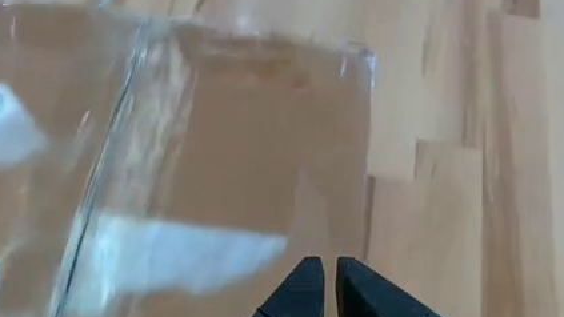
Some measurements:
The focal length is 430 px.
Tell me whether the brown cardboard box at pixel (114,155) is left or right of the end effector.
left
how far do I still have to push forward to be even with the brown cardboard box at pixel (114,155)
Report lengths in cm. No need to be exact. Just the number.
18
